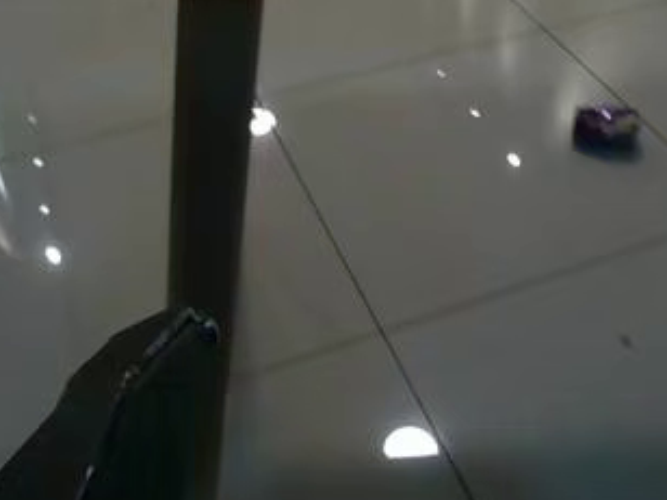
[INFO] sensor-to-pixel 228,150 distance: 491 millimeters
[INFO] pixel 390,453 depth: 961 millimeters
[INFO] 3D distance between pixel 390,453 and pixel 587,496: 211 millimeters
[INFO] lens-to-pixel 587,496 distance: 904 millimeters
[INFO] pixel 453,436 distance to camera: 970 millimeters
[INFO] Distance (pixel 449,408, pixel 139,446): 939 millimeters
